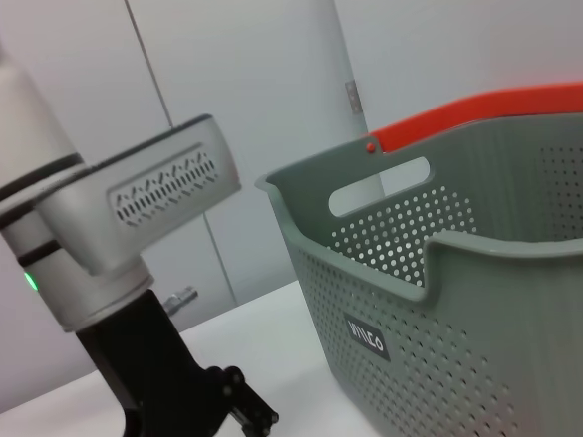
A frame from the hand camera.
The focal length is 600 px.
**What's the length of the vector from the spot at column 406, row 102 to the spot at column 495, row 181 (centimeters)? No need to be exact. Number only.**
18

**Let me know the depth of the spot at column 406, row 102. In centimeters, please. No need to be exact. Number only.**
71

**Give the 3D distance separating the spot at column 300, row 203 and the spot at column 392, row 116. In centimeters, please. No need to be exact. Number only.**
27

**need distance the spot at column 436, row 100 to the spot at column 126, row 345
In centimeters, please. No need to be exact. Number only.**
46

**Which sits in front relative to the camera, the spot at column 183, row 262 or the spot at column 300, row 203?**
spot at column 300, row 203

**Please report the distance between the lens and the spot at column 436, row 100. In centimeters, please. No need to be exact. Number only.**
66

